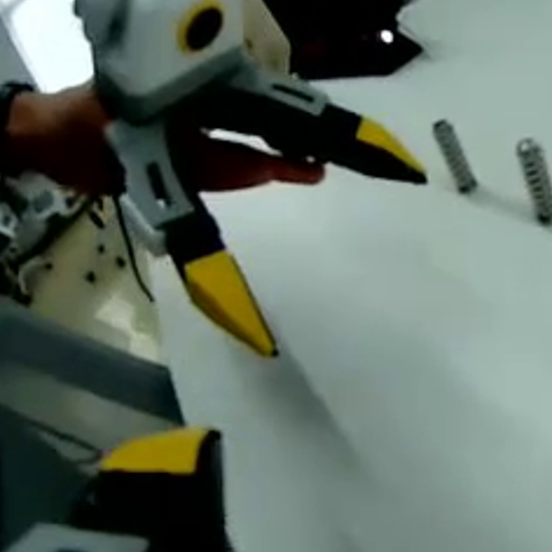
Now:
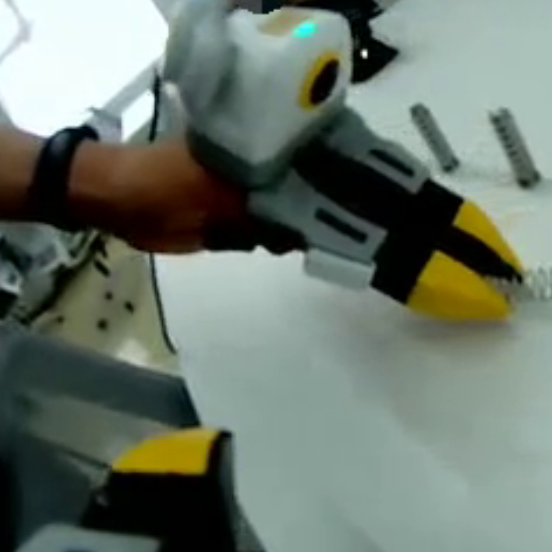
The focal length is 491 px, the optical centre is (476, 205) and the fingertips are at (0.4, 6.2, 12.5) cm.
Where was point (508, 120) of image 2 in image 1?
[537, 154]
